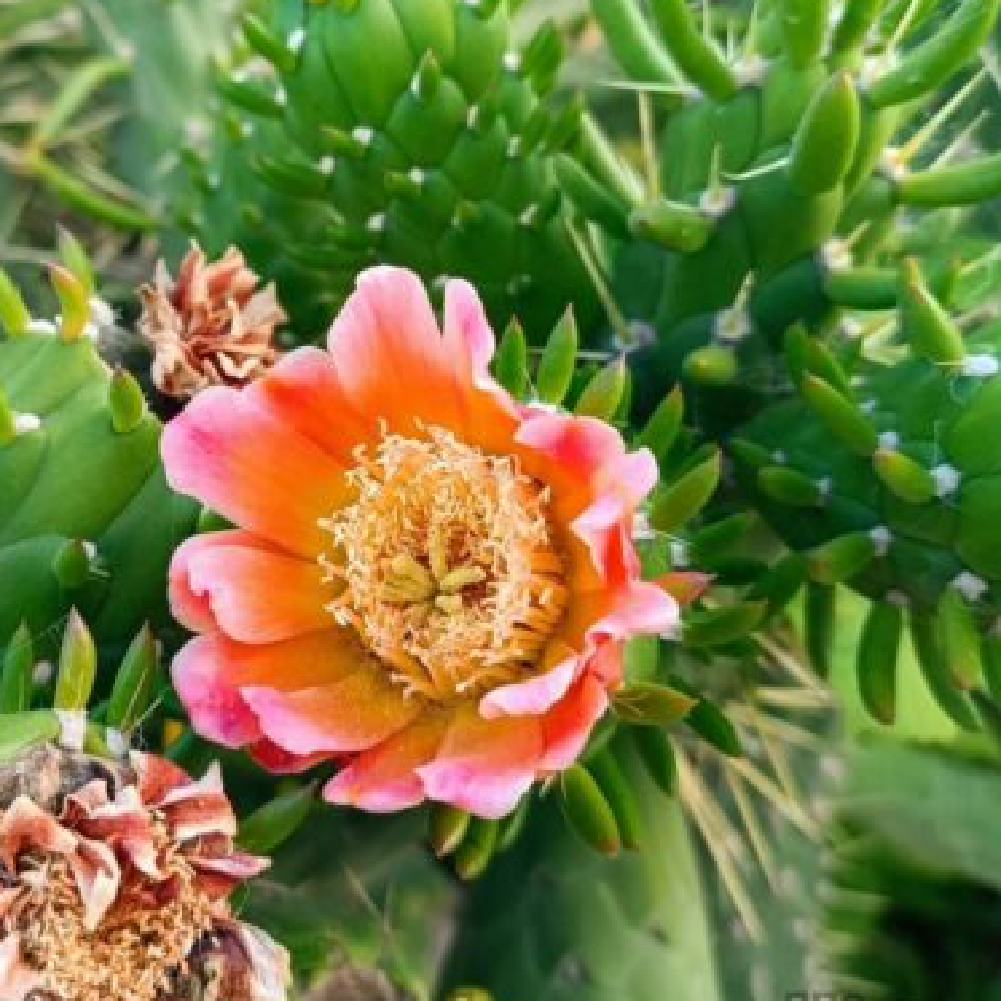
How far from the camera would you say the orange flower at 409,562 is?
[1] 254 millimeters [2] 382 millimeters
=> [1] 254 millimeters
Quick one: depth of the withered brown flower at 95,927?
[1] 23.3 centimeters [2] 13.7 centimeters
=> [1] 23.3 centimeters
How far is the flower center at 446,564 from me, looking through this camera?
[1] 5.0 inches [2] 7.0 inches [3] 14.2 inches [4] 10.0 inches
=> [4] 10.0 inches
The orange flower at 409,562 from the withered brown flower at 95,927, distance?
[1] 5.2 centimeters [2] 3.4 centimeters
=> [1] 5.2 centimeters
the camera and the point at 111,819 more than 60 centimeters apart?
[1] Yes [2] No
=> [2] No
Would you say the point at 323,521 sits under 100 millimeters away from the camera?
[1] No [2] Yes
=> [1] No
